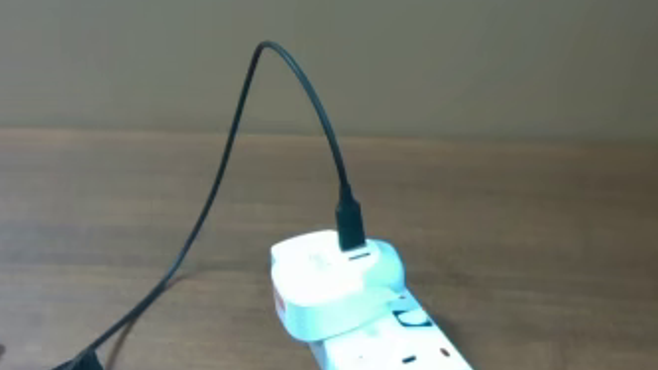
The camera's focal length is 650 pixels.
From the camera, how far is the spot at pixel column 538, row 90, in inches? I'd estimate 23.7in.
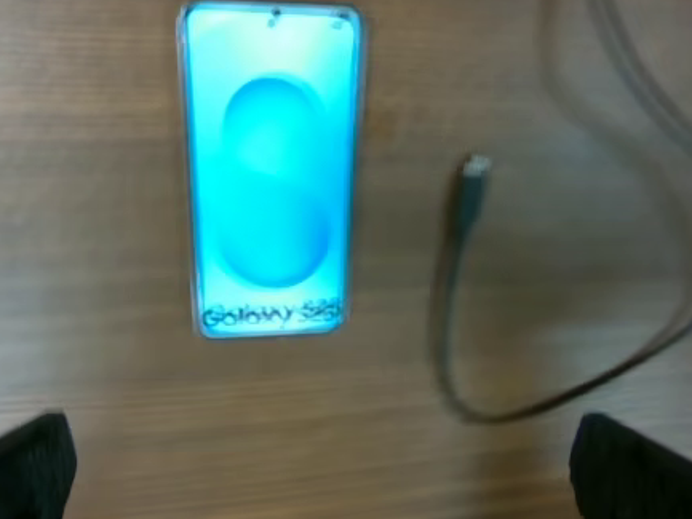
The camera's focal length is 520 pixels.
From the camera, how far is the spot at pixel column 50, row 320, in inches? I'd estimate 9.2in.
